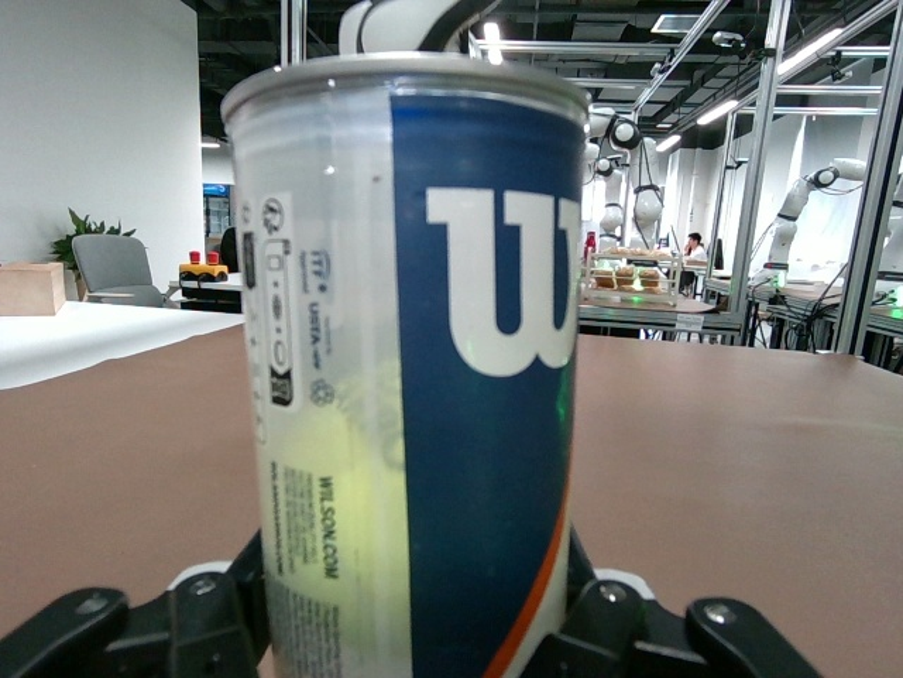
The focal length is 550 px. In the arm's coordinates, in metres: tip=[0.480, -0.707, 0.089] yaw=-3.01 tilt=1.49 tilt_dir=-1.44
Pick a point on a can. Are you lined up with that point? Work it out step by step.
Can: pixel (409, 182)
Going straight down, the gripper lands at: (421, 552)
Offset right in the image ≈ -0.002 m
Offset up in the image ≈ -0.066 m, ignoring height (the point only appears above the landing spot because of the viewpoint)
Image right, in the arm's axes = (cos(yaw), sin(yaw)) = (cos(-3.01), sin(-3.01)) = (-0.991, -0.131)
Image up, in the arm's axes = (-sin(yaw), cos(yaw)) = (0.131, -0.991)
Move = offset right × image right + offset up × image up = -0.002 × (-0.991, -0.131) + (-0.066) × (0.131, -0.991) = (-0.007, 0.066) m
Target = tip + move = (0.480, -0.707) + (-0.007, 0.066) = (0.473, -0.641) m
Length of the move = √((-0.007)² + 0.066²) = 0.066 m
Lined up (within 0.02 m)? 0.066 ≥ 0.02, so no
